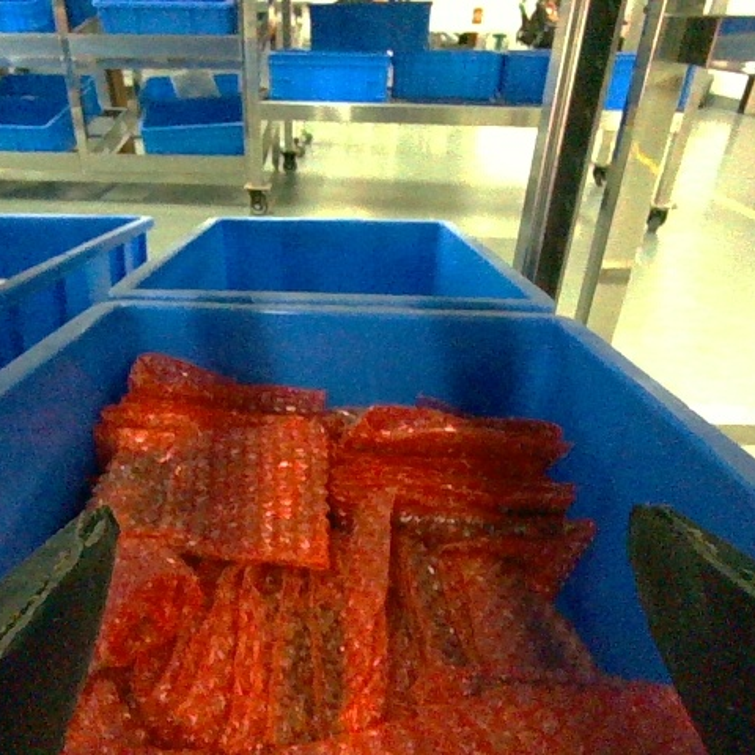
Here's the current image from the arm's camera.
### How far must the arm move sideways so the gripper is aligned with the red bubble-wrap packets at pixel (315,584)?
It's 0.9 cm to the left.

### By how much should the gripper move forward to bring its tips level with the red bubble-wrap packets at pixel (315,584)?
13.8 cm forward.

### Give the vertical distance between the gripper's pointing direction and the red bubble-wrap packets at pixel (315,584) in the hand-mounted camera view.
Nudge it 16.1 cm down.

